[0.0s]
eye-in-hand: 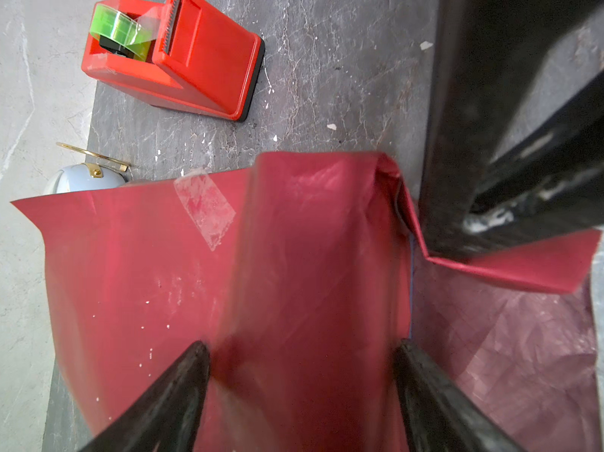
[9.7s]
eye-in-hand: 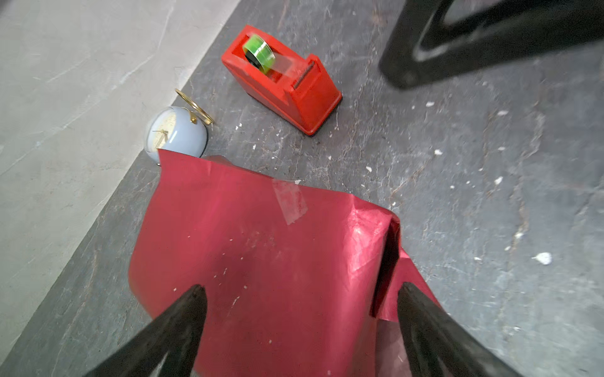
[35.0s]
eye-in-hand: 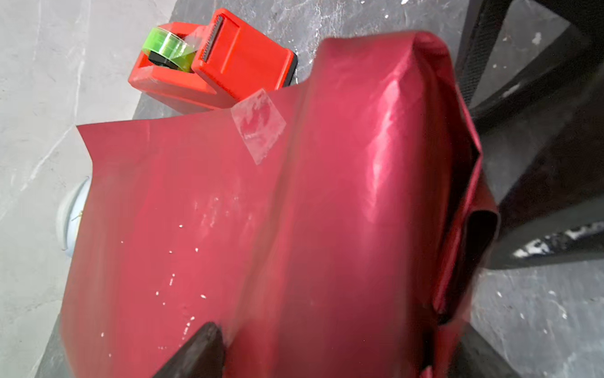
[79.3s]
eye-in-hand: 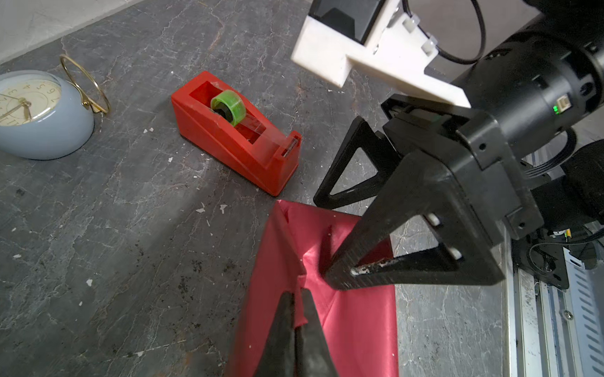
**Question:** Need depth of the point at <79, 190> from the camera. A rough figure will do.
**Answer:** That's 10 inches.

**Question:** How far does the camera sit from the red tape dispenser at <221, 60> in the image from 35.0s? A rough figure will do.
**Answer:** Somewhere near 8 inches.

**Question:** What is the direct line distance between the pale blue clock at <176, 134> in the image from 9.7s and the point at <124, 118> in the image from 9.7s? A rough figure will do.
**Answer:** The distance is about 8 inches.

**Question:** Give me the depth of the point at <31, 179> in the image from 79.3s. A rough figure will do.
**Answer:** It's 10 inches away.

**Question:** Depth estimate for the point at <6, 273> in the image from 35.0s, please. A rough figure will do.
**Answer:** About 17 inches from the camera.

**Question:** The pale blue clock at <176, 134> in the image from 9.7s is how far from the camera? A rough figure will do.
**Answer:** Roughly 12 inches.

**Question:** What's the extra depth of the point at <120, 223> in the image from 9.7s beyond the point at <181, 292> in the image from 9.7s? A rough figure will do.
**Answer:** My estimate is 8 inches.

